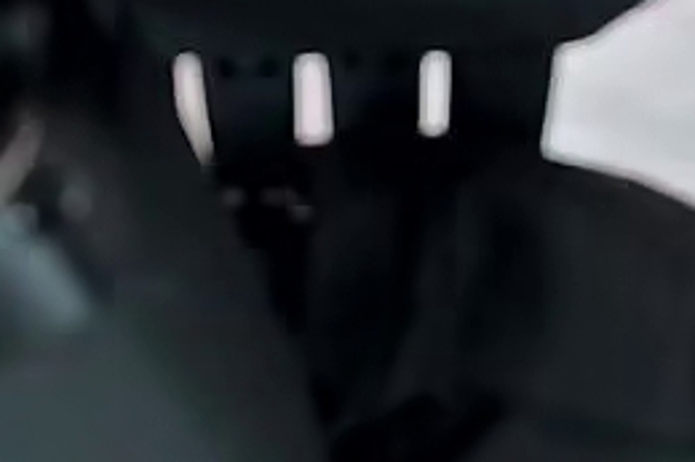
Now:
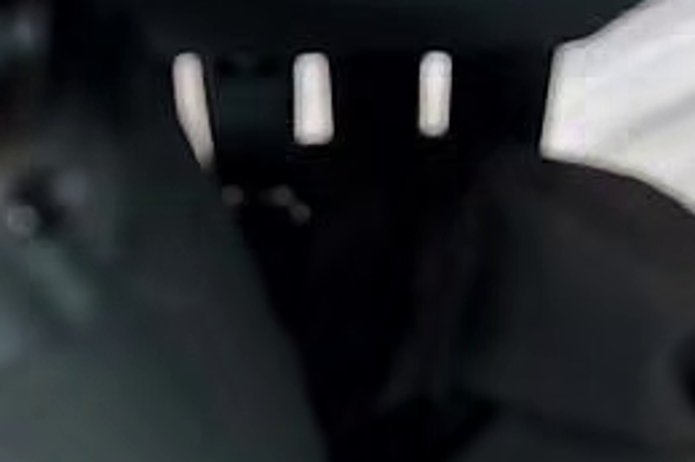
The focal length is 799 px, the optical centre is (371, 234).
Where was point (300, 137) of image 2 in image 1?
moved
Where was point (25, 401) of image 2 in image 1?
on the gripper
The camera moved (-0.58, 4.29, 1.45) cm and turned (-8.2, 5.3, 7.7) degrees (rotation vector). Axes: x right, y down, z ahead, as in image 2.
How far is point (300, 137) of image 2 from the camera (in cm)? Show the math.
In image 1: it moved, so can't triangulate
Depth by eye ≈ 10.7 cm
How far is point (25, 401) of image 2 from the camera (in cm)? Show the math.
In image 1: it moves with the camera, so can't triangulate
Depth by eye ≈ 6.2 cm
